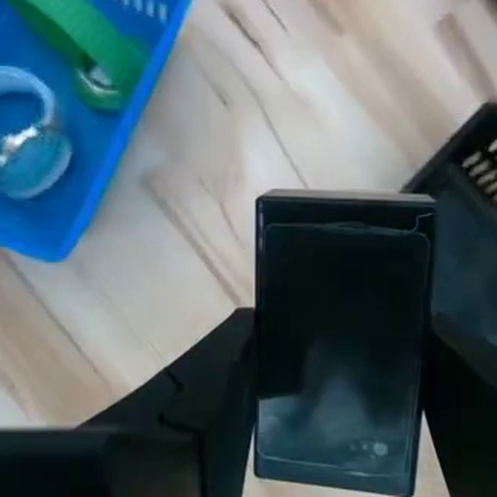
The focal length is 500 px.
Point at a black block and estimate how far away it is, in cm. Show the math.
Pixel: (339, 336)
Edge pixels: (329, 486), (346, 195)
Span in pixels = sqrt((346 - 329)^2 + (486 - 195)^2) = 291 px
Actual span ≈ 5.9 cm
Distance from the camera = focal length * actual span / span in pixels = 500 * 5.9 / 291 = 10.1 cm
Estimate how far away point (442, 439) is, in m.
0.089
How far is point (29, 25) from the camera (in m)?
0.263
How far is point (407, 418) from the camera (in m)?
0.096
